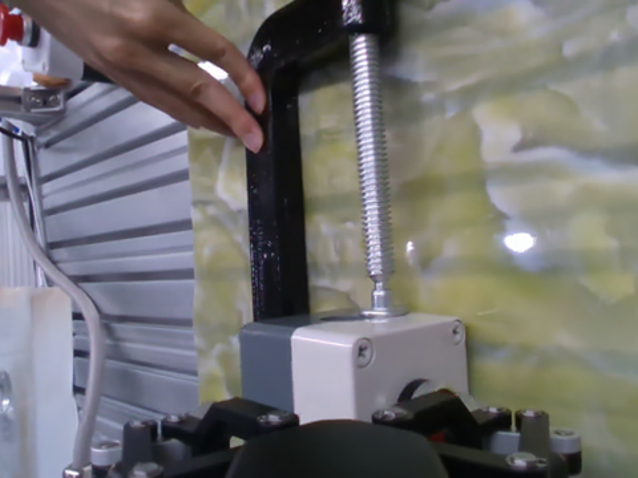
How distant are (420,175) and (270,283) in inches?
4.73

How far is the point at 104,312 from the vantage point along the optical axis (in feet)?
1.98

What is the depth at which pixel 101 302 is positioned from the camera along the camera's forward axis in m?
0.61

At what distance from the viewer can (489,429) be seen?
0.517ft

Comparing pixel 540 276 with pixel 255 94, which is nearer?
pixel 540 276

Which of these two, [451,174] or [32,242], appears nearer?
[451,174]

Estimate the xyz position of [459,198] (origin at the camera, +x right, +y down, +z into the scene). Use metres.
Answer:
(0.066, -0.019, 0.281)

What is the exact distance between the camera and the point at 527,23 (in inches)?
9.92

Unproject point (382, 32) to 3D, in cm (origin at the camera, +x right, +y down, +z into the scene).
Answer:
(3.1, -10.2, 29.5)

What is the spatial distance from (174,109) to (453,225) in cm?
20.1

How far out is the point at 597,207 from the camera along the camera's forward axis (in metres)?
0.23

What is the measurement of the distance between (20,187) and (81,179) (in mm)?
185

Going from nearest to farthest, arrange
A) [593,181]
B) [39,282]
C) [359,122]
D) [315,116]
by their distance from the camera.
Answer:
[593,181] → [359,122] → [315,116] → [39,282]

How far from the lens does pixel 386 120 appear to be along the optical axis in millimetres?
314

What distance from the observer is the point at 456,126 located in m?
0.28

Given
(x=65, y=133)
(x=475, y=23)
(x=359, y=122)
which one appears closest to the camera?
(x=475, y=23)

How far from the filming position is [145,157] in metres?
0.53

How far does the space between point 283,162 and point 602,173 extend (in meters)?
0.19

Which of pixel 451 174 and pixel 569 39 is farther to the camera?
pixel 451 174

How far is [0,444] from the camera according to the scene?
1112 mm

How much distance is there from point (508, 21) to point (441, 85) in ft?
0.14

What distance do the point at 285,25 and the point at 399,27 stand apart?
0.07 meters

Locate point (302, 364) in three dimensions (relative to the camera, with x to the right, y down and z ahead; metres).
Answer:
(-0.007, 0.052, 0.250)
